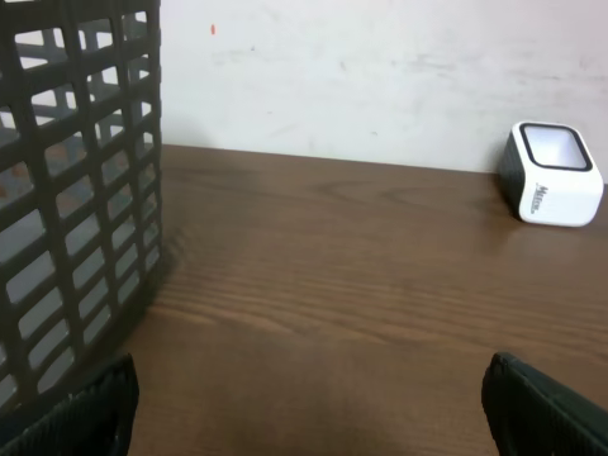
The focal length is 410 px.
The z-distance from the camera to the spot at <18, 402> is nineteen centimetres.
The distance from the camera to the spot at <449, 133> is fifty-seven centimetres.
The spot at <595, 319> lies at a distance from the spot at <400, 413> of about twenty-one centimetres.
